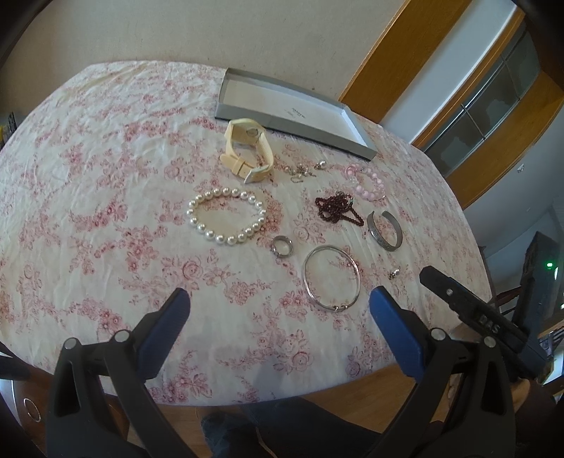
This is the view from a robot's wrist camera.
pixel (194, 144)–the grey tray located at (282, 106) distance: 22 centimeters.
distance to the grey tray located at (282, 106) minus distance to pixel (250, 243): 17 centimeters.
farther-by pixel (180, 126) vs pixel (383, 353): 5 centimeters.
line length pixel (349, 228) to pixel (250, 243): 13 centimeters.
pixel (124, 248) depth: 15 centimeters.
